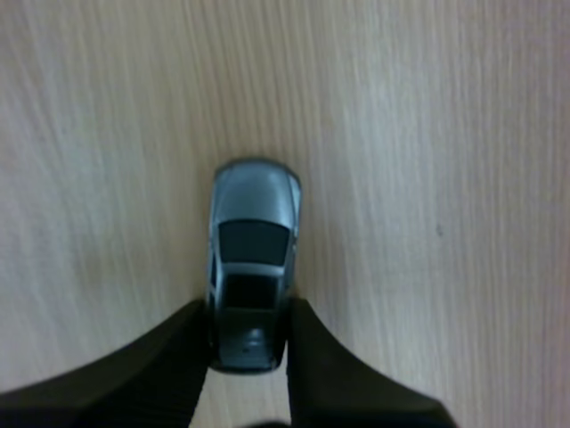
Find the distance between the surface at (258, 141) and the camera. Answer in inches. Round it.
About 4 in

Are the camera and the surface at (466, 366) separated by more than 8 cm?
Yes

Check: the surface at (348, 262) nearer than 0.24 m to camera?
Yes

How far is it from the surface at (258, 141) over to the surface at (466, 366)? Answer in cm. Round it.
About 12 cm

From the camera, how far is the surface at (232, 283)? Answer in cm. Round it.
About 10 cm

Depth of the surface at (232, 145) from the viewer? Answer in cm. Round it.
About 10 cm

